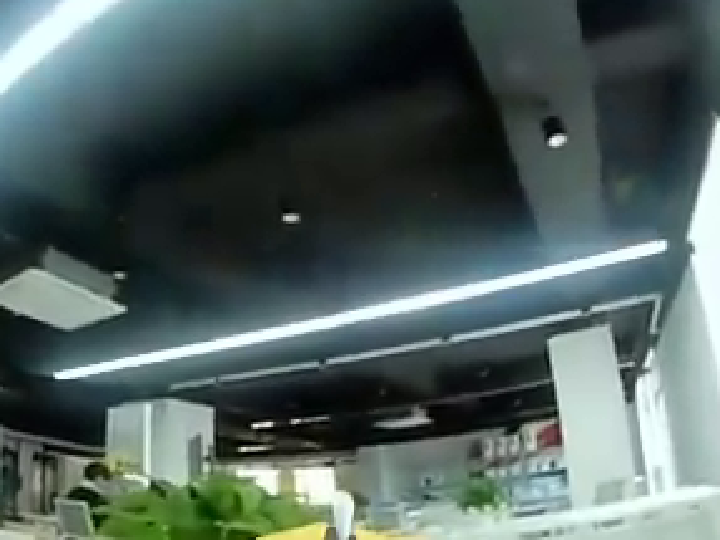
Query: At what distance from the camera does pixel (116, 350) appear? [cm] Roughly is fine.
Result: about 445 centimeters
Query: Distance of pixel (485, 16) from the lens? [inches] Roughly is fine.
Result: about 79 inches
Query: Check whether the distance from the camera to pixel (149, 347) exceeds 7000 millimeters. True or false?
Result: false
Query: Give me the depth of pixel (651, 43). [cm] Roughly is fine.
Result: about 219 centimeters
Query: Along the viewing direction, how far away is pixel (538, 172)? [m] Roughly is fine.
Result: about 2.91 meters
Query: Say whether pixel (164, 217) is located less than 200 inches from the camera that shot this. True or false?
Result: true
